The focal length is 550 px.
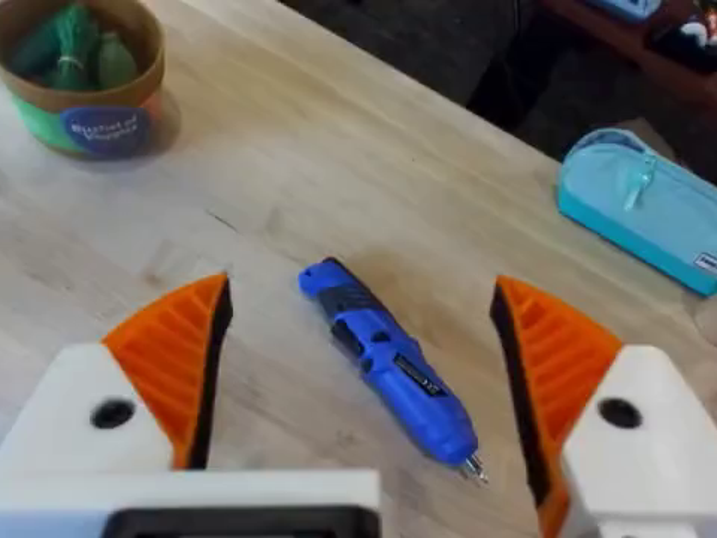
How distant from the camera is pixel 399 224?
55.1cm

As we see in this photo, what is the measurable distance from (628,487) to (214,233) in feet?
1.43

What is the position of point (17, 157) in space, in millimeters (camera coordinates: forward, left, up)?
(476, 300, 98)

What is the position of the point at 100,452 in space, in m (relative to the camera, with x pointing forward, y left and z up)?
(0.105, 0.050, -0.035)

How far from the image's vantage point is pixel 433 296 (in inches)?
20.50

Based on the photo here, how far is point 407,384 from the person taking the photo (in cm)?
42.5

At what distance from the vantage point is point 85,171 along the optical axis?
19.18 inches

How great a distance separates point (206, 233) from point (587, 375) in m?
0.41

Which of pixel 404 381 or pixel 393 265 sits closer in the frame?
pixel 404 381

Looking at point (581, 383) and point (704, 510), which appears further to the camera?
point (581, 383)

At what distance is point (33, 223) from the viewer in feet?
1.48

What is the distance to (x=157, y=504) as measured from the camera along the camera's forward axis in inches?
3.63

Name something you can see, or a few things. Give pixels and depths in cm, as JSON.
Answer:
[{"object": "screwdriver", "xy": [389, 363], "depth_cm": 43.0}]

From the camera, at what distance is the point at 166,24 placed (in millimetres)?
599

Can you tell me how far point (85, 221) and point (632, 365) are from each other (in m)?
0.45

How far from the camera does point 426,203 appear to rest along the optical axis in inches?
22.56

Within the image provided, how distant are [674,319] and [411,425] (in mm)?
345

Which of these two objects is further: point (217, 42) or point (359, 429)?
point (217, 42)
